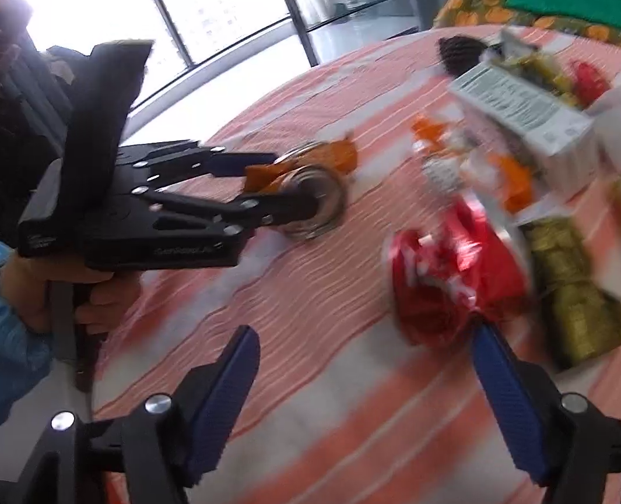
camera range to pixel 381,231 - 9.0 inches
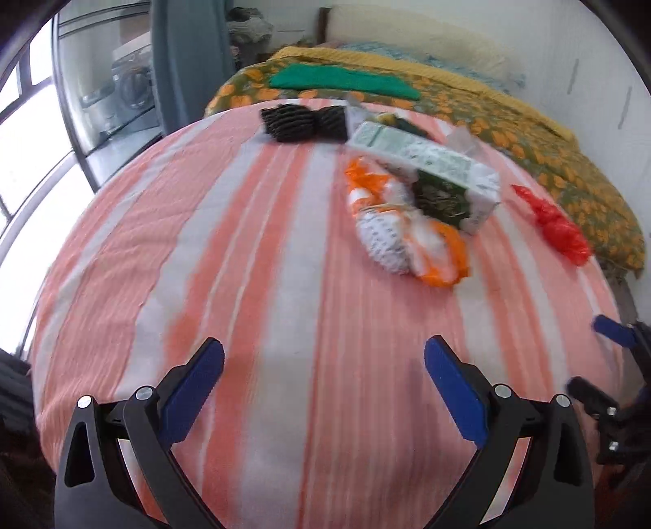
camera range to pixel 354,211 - 6.0 inches
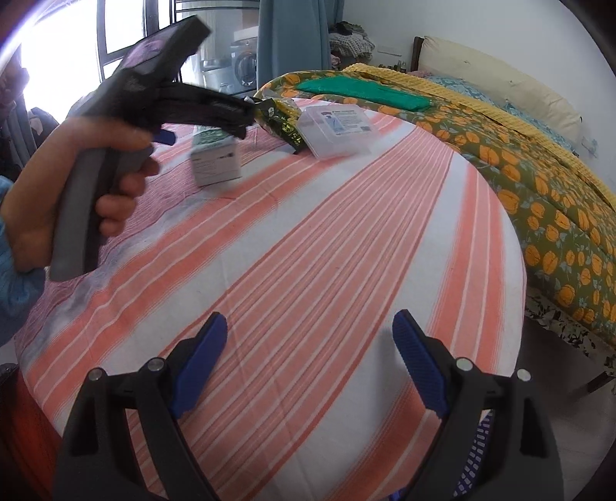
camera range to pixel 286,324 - 4.8 inches
